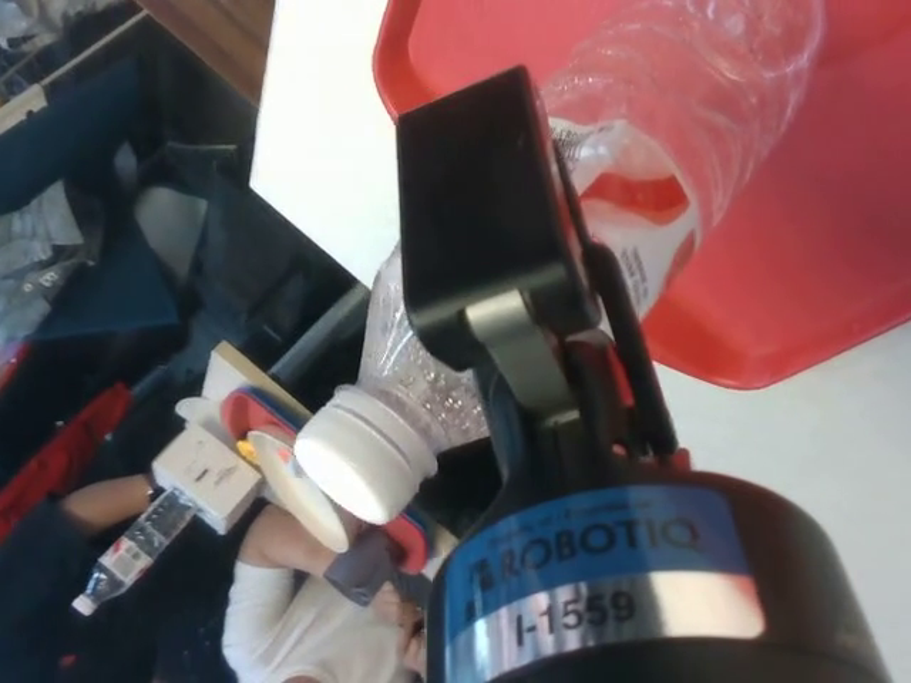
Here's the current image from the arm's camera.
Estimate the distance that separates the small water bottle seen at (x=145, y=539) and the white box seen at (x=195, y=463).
It comes to 13.2 cm.
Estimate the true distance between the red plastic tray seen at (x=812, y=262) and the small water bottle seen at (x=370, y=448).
Around 24.9 cm, point to point.
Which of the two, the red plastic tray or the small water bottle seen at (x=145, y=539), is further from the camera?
The small water bottle.
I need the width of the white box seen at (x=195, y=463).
Close to 9.6 cm.
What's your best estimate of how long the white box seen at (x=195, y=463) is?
I'd guess 15.5 cm.
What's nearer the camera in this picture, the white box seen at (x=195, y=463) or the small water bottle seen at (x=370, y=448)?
It looks like the small water bottle is nearer.
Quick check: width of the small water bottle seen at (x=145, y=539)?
Close to 5.9 cm.
